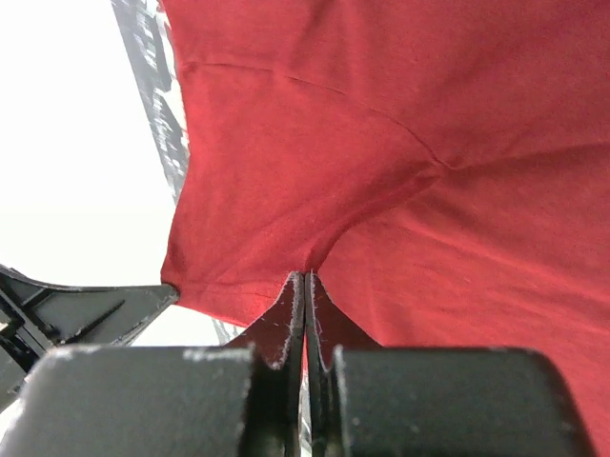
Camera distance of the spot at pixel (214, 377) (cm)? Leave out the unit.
3.3

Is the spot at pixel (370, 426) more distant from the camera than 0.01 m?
yep

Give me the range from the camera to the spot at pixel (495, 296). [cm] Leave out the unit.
15.8

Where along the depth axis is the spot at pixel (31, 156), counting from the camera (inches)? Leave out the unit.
17.0

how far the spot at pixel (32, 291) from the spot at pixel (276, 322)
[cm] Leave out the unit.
23.1

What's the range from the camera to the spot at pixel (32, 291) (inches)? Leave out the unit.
9.6

